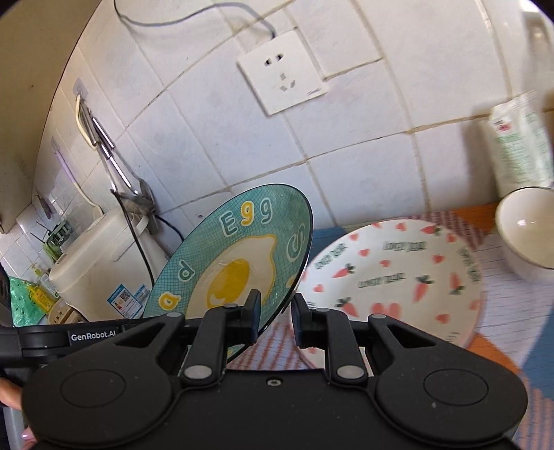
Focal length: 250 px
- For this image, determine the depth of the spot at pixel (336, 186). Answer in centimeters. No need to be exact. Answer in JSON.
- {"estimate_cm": 35}
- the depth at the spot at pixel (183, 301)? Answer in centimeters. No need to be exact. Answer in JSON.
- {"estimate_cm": 21}
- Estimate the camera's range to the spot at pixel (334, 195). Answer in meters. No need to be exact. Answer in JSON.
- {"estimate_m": 0.36}
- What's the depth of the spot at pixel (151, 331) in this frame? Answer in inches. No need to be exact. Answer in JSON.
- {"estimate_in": 3}
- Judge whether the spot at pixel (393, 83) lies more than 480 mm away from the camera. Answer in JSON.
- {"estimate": false}
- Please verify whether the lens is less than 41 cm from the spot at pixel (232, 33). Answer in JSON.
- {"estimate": true}
